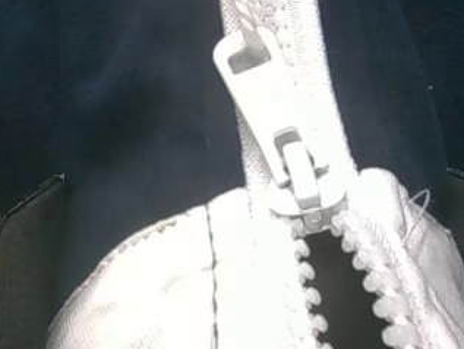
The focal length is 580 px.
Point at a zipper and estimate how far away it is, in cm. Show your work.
Location: (271, 65)
Endpoints: (244, 164), (345, 138)
Size in the image = sqrt((345 - 244)^2 + (164 - 138)^2) = 104 px
Actual size: about 1.6 cm
Depth = focal length * actual size / size in the image = 580 * 1.6 / 104 = 8.9 cm
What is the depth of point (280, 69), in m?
0.086
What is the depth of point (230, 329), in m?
0.074
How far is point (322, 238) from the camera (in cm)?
8.0
